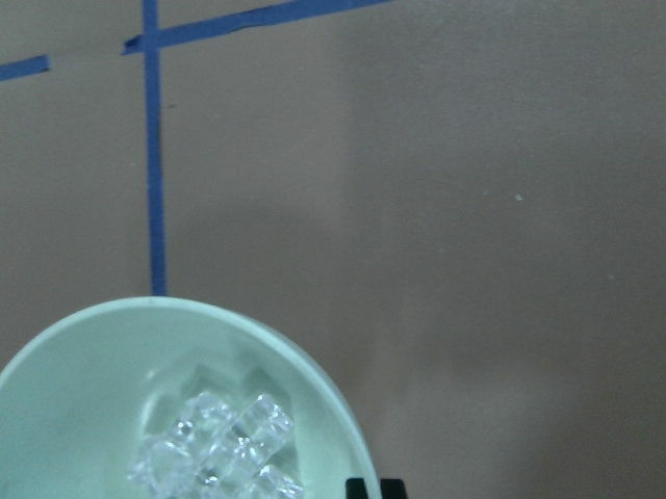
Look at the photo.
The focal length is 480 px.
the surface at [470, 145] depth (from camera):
0.213 m
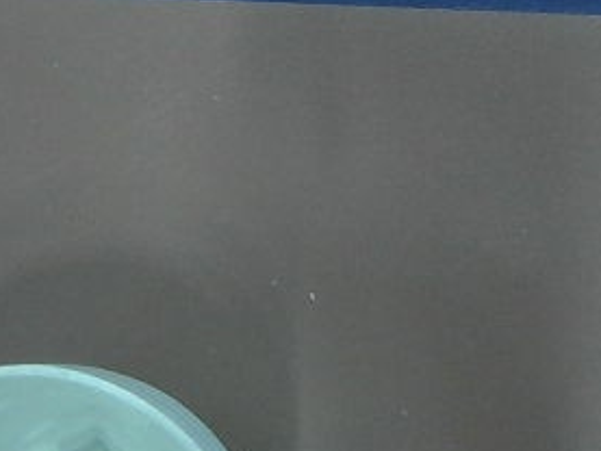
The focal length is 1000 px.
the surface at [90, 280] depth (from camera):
0.355 m
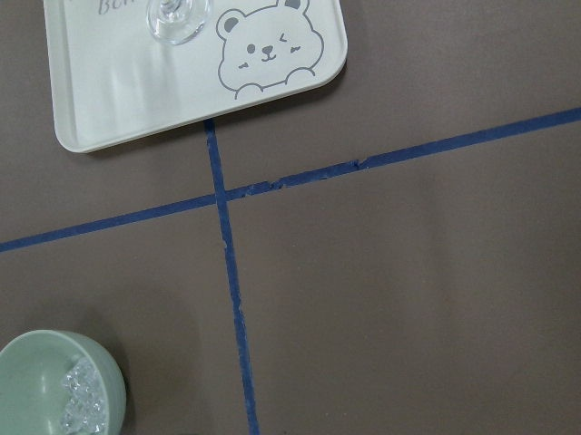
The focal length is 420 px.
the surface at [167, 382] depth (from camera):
0.392 m
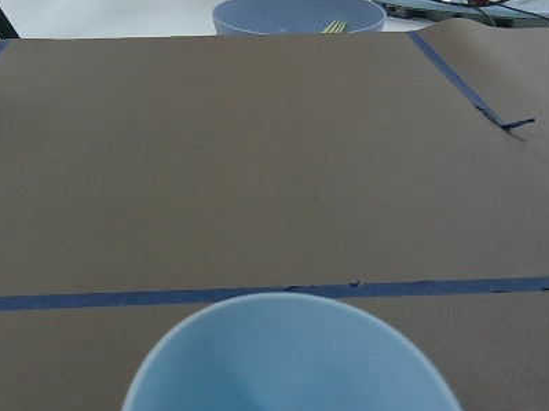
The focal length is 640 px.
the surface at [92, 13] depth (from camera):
1.071 m
